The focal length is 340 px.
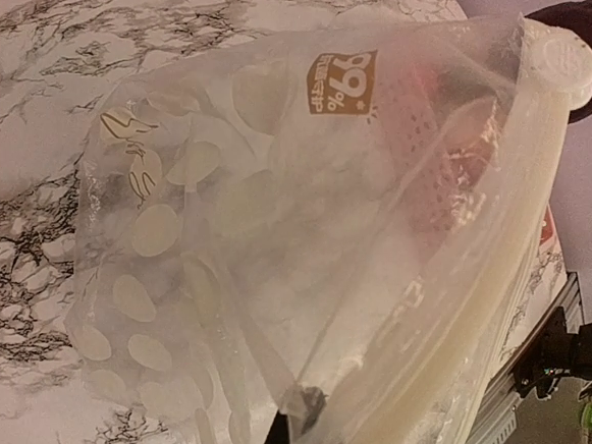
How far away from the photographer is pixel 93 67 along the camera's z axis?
0.878 feet

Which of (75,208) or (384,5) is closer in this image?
(75,208)

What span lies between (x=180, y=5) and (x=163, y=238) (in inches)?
10.03

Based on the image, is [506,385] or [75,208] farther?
[506,385]

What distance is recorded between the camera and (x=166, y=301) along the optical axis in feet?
0.869

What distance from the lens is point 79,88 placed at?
261mm

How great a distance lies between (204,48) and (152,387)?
1.068 ft

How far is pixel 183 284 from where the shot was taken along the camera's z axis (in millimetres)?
269

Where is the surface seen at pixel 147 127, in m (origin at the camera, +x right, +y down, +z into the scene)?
(-0.135, -0.085, 0.284)

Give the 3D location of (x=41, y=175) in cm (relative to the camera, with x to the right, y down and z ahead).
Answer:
(-21.9, -4.0, 23.8)

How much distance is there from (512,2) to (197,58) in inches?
23.50

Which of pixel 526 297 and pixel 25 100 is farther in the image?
pixel 526 297

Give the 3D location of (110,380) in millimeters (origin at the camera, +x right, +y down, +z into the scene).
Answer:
(-154, 131, 236)

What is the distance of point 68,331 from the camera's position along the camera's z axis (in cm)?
23.0

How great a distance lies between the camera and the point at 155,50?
29.5cm

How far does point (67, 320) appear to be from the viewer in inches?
9.09

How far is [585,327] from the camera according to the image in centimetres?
38.8

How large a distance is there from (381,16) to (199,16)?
0.874 feet

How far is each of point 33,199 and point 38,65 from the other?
0.441 feet

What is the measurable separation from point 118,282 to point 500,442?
1.885 feet

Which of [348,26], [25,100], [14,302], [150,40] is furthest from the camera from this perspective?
[348,26]

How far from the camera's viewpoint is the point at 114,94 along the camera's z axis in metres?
0.273

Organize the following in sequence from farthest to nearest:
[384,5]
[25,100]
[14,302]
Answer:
[384,5]
[25,100]
[14,302]
